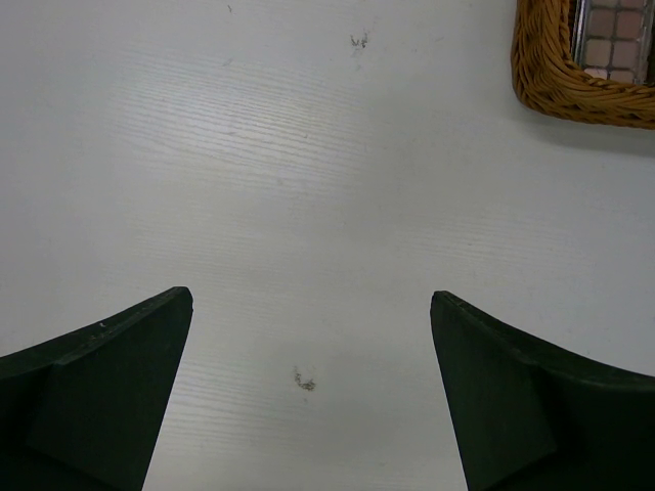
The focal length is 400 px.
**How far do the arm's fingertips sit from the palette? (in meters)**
It measures 0.318 metres.

